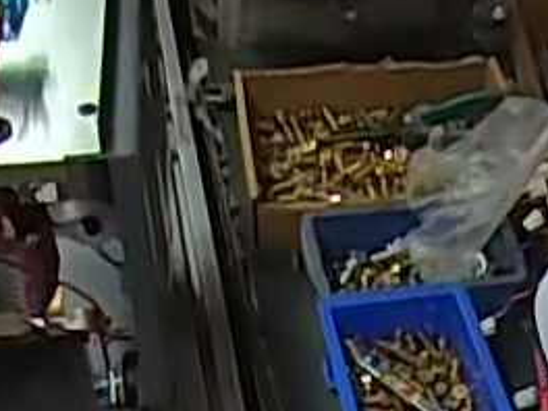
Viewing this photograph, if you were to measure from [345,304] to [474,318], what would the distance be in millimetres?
84

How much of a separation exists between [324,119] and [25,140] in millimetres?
348

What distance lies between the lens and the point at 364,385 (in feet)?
2.426

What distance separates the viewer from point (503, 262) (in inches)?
32.15

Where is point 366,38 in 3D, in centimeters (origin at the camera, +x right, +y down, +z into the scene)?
(8.7, -15.5, 112.0)

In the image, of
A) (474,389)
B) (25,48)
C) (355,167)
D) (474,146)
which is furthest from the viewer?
(355,167)

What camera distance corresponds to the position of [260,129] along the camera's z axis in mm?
980

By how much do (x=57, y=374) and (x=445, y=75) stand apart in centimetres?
40.4

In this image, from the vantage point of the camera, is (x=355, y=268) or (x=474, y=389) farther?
(x=355, y=268)

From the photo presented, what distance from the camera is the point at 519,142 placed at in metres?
0.768

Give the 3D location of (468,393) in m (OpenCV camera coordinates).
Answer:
(0.121, 0.117, 0.728)

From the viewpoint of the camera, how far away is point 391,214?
2.773ft

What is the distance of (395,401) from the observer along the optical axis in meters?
0.725

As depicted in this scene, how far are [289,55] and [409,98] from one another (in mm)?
161

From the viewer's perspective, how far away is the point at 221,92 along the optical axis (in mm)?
1039

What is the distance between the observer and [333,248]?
820 millimetres

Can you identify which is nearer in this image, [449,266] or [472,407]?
[472,407]

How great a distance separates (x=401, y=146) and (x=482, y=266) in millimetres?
156

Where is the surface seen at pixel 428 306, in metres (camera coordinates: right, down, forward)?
(0.101, 0.066, 0.770)

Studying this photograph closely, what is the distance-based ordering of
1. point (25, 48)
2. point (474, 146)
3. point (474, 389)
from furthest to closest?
point (474, 146), point (474, 389), point (25, 48)

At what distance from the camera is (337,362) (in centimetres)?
76.1

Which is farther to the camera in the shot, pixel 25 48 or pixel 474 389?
pixel 474 389

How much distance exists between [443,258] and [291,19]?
0.316 metres
